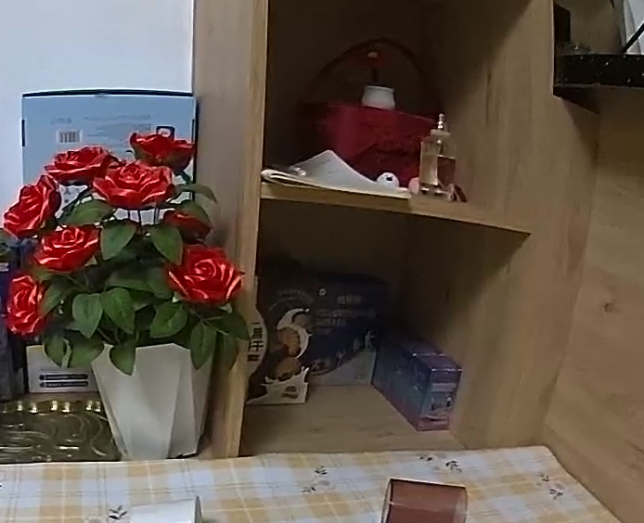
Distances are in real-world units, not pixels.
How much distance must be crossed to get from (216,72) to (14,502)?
0.604 m

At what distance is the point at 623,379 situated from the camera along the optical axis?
74.5 centimetres

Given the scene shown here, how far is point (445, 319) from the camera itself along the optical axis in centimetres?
97.5

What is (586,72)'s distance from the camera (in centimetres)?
70.4

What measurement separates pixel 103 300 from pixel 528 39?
27.35 inches

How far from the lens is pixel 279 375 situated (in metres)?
0.920

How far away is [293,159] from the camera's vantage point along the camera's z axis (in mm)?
966

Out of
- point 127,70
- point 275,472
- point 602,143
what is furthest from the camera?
point 127,70

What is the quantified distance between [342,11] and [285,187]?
0.497 m

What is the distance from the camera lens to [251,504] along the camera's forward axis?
0.607m

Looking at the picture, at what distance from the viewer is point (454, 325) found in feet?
3.131

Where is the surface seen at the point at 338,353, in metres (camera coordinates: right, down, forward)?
(0.030, 0.165, 1.032)

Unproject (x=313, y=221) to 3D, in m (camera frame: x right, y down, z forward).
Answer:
(-0.014, -0.072, 1.031)

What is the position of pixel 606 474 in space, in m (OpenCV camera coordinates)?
(0.445, 0.273, 0.742)

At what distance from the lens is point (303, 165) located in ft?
2.888

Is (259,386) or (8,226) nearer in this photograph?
(8,226)

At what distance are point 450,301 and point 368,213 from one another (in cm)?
22.4

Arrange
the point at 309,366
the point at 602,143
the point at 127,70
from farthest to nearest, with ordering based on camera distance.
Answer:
the point at 309,366
the point at 127,70
the point at 602,143

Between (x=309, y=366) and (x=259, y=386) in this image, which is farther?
(x=309, y=366)

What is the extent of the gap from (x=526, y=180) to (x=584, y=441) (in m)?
0.391

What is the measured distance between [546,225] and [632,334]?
0.195 metres

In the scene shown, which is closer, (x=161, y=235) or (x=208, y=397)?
(x=161, y=235)

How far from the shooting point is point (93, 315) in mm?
521
